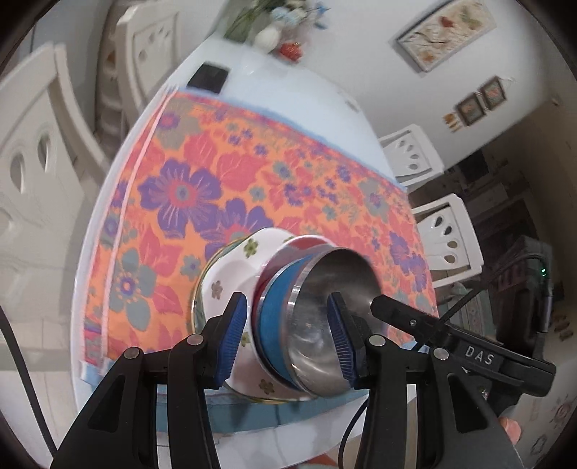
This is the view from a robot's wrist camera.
[request] what's the real distance the surface at [405, 99] to the surface at [136, 293]
[reply] 141.1 centimeters
[request] between the surface at [276, 157] and the surface at [219, 60] which is further from camera
[reply] the surface at [219, 60]
[request] Which one is closer to the lens, the surface at [283, 223] or the surface at [405, 99], in this image?
[reply] the surface at [283, 223]
[request] Which is the far one, the surface at [446, 245] or the surface at [136, 293]?
[reply] the surface at [446, 245]
[request] How far away does the surface at [221, 270] sit from the point where this was shot?
[reply] 20.4 centimeters
[request] what is distance between the surface at [446, 245] and the surface at [276, 157]
[reply] 79.5 centimeters
[request] How much is the distance from the surface at [219, 60] to the surface at [283, 223]?
[reply] 54.6 centimeters
